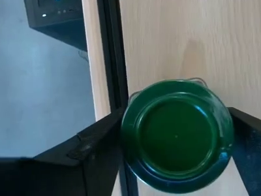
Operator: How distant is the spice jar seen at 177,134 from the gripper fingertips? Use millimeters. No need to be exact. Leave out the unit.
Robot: 35
